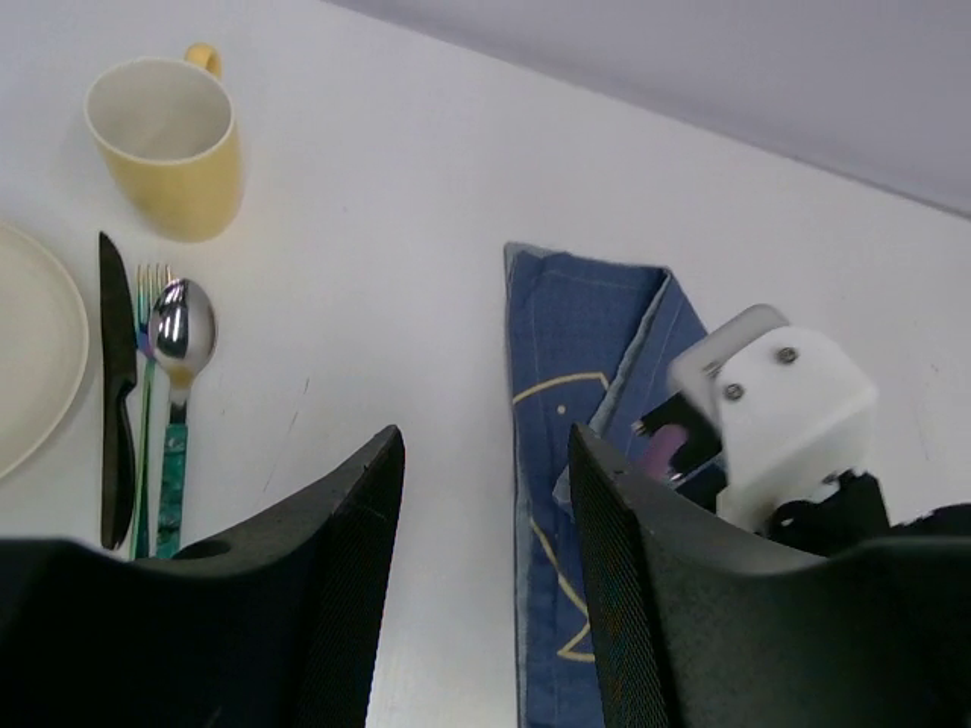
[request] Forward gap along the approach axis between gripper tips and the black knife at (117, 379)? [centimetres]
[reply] 14.9
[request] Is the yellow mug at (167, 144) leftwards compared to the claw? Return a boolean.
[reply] True
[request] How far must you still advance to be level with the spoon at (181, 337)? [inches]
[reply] 6.7
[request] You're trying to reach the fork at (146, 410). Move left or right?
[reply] left
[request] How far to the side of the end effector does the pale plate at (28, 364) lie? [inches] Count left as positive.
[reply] 11.2
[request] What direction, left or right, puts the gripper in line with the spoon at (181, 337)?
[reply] left
